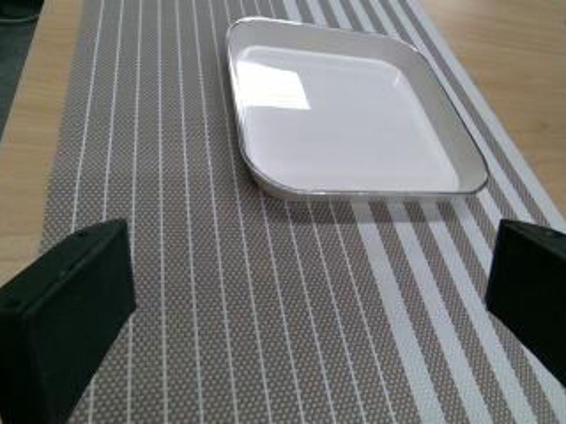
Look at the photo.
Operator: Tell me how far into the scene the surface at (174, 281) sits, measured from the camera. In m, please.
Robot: Close to 0.167 m.
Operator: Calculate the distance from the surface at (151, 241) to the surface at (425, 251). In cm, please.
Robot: Roughly 14.1 cm in a straight line.
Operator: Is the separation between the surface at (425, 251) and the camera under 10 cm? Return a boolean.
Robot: False
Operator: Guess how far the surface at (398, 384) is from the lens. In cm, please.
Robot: Its depth is about 16.6 cm.
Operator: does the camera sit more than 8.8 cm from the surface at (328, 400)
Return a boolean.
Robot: True
